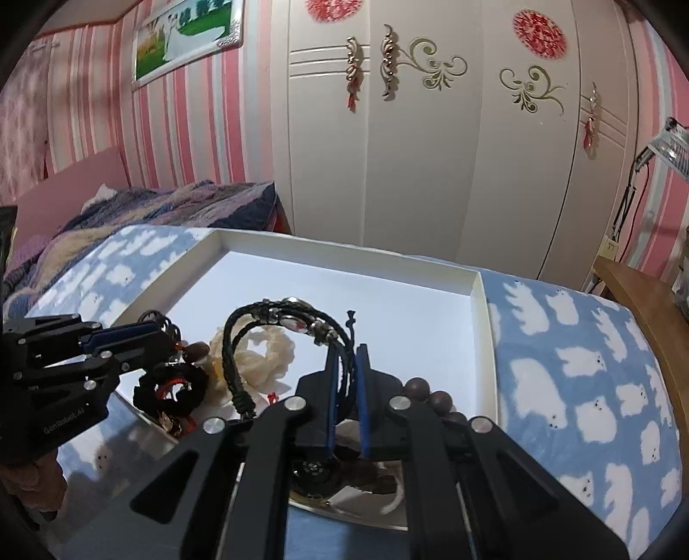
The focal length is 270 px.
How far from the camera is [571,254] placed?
2.682ft

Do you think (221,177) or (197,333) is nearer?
(197,333)

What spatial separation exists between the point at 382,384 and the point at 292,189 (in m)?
1.035

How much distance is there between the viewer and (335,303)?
259 millimetres

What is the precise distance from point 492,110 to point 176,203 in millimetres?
1473

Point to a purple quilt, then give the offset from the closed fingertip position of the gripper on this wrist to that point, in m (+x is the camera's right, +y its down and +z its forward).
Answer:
[172, 211], offset (-0.852, -0.388, 0.942)

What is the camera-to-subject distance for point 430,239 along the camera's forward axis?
962mm

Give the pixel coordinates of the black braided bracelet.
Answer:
(275,327)

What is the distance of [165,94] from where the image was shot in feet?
4.386

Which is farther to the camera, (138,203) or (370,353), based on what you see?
(138,203)

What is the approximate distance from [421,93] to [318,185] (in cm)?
52.3

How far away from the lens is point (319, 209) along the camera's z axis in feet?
3.348

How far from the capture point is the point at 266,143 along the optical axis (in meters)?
1.456

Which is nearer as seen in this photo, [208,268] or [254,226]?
[208,268]

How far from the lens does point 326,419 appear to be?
7.4cm

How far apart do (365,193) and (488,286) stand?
29.41 inches

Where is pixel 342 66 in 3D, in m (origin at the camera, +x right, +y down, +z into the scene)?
(-0.008, -0.754, 0.701)

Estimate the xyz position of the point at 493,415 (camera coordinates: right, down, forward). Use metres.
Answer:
(0.094, 0.085, 0.135)

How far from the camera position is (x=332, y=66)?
70.8 cm

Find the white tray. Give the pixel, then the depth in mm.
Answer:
(482, 327), 207 mm
